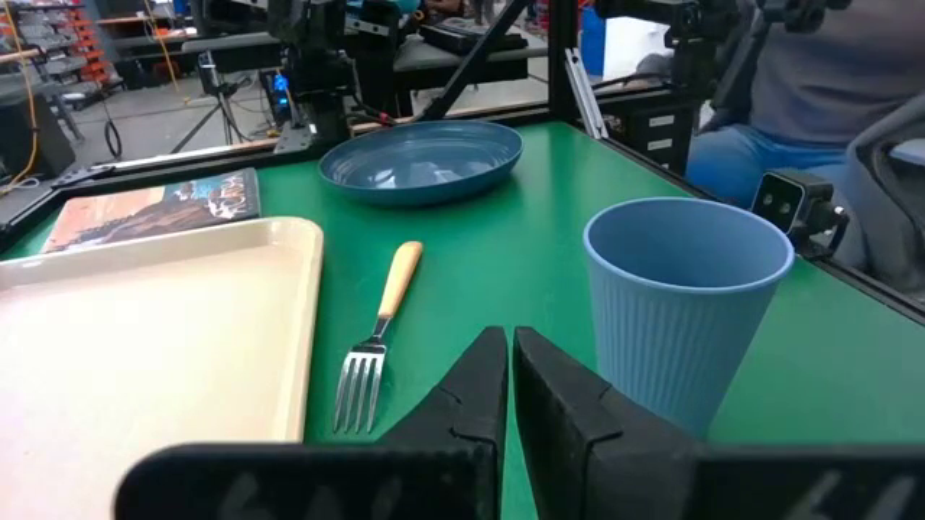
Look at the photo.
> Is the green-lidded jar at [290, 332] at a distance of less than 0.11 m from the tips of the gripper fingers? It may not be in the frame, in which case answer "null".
null
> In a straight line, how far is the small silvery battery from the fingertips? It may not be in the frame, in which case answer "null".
null
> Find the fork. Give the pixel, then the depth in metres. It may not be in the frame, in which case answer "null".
[373, 354], 0.355 m
